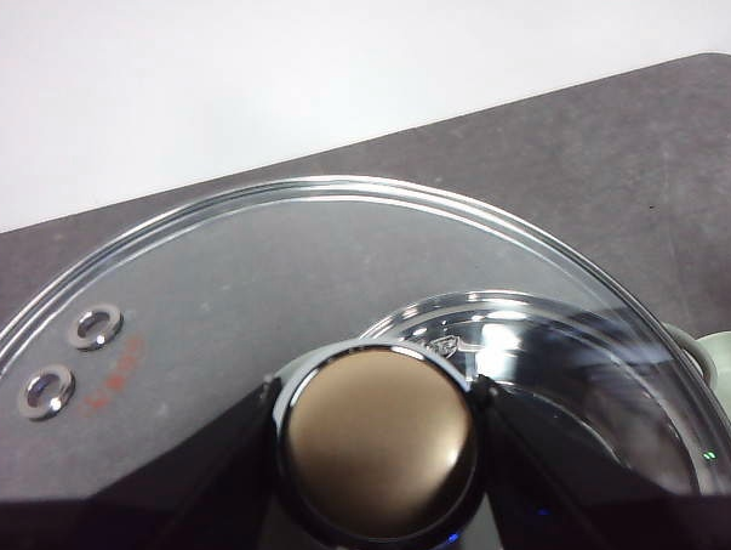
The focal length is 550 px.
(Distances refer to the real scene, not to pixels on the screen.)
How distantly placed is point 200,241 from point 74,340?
5.1cm

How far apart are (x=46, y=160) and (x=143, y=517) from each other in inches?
28.35

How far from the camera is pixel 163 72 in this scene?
0.655m

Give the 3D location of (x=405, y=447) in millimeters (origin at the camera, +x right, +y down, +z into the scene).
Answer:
(8, 33, 105)

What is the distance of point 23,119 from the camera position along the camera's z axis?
63.6 cm

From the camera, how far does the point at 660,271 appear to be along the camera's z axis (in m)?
0.583

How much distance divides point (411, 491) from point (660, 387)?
0.105 metres

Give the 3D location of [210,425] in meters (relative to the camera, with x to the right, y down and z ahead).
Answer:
(-0.029, 0.028, 0.104)

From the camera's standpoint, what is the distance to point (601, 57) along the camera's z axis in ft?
2.859

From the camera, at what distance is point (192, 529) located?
0.080 meters

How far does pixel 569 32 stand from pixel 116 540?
35.86 inches

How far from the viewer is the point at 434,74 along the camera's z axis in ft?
2.577

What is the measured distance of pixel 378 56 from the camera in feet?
2.419

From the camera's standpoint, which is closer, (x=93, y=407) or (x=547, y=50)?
(x=93, y=407)

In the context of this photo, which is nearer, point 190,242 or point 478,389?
point 478,389

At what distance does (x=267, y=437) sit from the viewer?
4.35 inches

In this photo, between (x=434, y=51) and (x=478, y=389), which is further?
(x=434, y=51)
